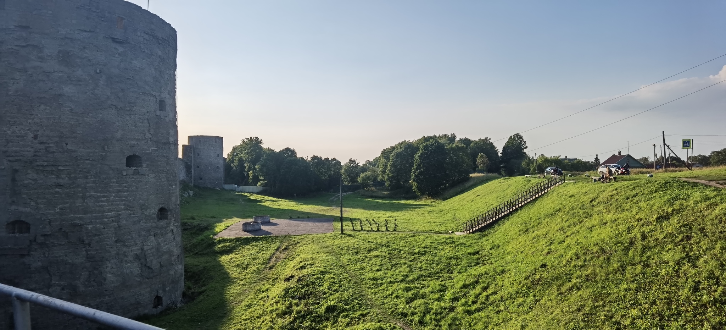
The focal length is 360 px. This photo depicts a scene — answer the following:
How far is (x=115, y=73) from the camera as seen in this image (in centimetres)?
1294

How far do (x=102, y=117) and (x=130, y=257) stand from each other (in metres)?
5.09

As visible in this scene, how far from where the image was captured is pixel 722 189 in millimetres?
13445

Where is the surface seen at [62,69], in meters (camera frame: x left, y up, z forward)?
(9.83, 3.13, 11.83)

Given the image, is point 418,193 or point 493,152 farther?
point 493,152

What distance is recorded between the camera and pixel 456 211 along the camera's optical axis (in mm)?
33344

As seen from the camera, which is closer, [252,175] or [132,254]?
[132,254]

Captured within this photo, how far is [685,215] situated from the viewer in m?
12.8

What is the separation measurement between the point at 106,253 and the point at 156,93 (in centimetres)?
622

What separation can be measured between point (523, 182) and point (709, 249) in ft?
64.5

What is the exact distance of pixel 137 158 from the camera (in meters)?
13.7

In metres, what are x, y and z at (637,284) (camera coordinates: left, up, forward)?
(-8.23, -3.59, 10.83)

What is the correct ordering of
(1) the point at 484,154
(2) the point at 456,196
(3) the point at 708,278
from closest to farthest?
1. (3) the point at 708,278
2. (2) the point at 456,196
3. (1) the point at 484,154

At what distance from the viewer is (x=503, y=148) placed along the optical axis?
66812mm

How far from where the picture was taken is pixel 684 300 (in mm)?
9695

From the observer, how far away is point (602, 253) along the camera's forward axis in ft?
42.3

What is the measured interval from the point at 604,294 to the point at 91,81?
18071mm

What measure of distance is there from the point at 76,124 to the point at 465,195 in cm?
3539

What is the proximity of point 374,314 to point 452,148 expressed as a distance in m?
45.2

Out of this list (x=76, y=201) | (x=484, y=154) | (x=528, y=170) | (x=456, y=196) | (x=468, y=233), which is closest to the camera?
(x=76, y=201)

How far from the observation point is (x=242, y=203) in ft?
149

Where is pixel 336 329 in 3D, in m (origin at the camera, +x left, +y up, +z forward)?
(0.95, -5.98, 13.12)

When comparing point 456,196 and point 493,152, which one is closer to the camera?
point 456,196
